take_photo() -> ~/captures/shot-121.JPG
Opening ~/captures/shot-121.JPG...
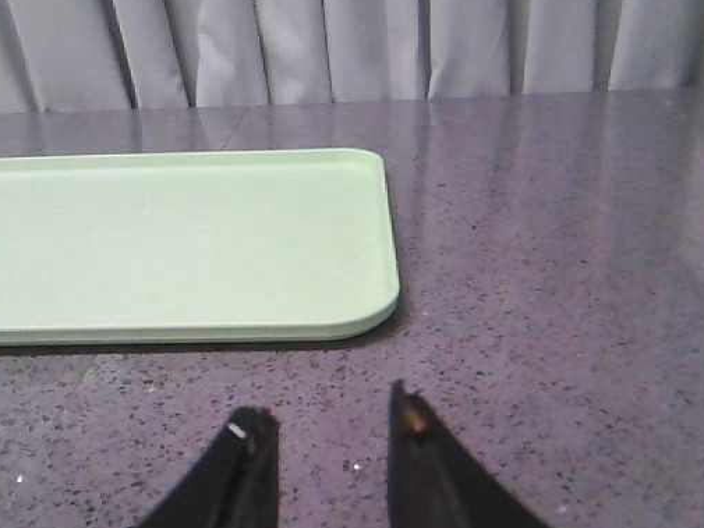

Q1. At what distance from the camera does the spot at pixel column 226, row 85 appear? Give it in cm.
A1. Roughly 72.1 centimetres.

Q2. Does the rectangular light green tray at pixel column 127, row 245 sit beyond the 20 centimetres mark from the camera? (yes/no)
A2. Yes.

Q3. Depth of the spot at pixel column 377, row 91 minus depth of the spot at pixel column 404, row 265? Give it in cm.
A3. Roughly 36.1 centimetres.

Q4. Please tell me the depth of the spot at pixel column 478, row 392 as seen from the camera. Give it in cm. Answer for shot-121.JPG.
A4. Roughly 26.7 centimetres.

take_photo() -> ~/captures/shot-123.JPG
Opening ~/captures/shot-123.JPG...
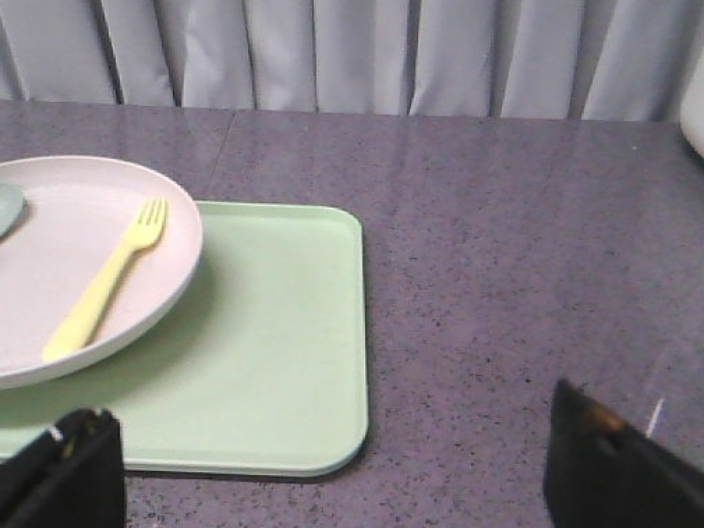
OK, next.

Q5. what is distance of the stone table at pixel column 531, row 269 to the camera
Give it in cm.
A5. Roughly 52.2 centimetres.

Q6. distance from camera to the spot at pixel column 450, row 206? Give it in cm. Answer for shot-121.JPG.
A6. Roughly 44.5 centimetres.

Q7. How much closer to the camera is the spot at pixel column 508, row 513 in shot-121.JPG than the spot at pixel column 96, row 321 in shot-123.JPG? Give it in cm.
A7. 36.0 centimetres.

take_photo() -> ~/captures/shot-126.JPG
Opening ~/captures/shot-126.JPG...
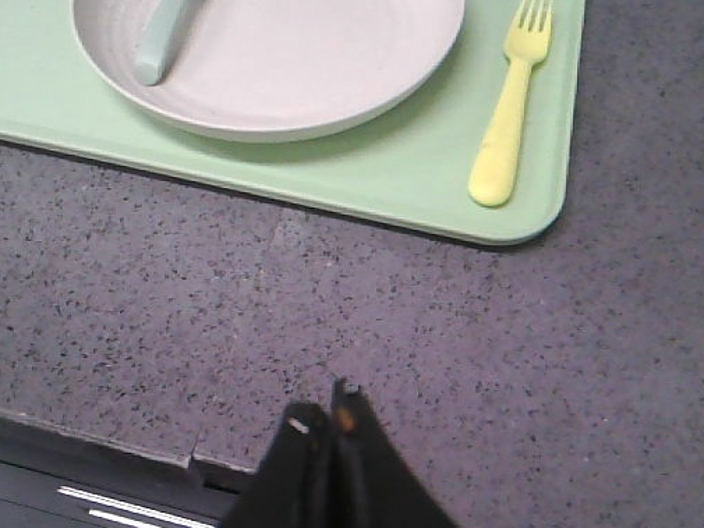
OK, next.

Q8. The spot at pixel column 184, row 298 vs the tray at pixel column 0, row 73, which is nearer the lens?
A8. The spot at pixel column 184, row 298.

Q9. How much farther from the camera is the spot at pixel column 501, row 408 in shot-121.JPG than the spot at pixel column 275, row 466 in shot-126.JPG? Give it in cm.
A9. 16.9 centimetres.

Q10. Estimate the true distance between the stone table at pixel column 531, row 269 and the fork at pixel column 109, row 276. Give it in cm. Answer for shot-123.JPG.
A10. Roughly 30.8 centimetres.

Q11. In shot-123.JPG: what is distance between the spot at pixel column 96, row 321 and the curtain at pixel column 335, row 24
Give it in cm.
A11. Roughly 39.9 centimetres.

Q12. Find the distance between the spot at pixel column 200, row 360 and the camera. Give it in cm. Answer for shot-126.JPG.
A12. Roughly 30.4 centimetres.

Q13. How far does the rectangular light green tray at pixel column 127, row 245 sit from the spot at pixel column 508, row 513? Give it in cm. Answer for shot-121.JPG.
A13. Roughly 35.3 centimetres.

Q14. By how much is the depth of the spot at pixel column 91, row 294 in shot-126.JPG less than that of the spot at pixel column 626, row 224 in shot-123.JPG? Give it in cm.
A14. 26.3 centimetres.

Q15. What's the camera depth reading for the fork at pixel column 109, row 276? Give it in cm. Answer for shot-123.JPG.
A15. Roughly 47.6 centimetres.

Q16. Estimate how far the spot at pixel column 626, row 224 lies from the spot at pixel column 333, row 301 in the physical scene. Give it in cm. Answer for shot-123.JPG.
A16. Roughly 26.8 centimetres.

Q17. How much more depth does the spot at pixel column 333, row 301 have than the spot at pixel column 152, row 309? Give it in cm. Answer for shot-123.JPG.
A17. Roughly 7.1 centimetres.

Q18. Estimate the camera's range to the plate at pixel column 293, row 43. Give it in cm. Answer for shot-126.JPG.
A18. Roughly 41.1 centimetres.

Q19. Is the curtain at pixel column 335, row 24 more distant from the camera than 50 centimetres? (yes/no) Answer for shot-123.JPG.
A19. Yes.

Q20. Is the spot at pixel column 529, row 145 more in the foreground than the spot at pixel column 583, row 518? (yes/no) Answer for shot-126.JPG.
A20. No.

